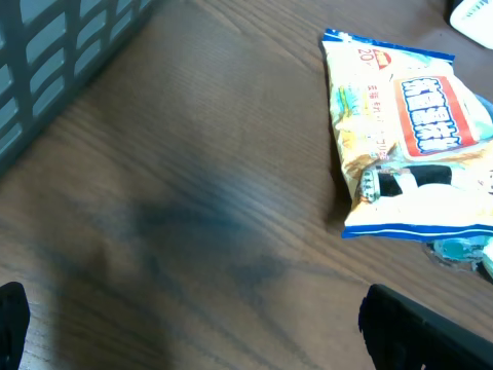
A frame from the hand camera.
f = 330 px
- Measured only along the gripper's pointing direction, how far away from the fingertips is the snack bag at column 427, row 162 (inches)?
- It's 5.6 inches.
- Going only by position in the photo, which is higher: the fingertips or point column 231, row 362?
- The fingertips are higher in the photo.
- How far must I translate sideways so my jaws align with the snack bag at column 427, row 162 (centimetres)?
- About 15.9 centimetres to the right.
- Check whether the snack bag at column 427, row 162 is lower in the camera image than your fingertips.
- No.
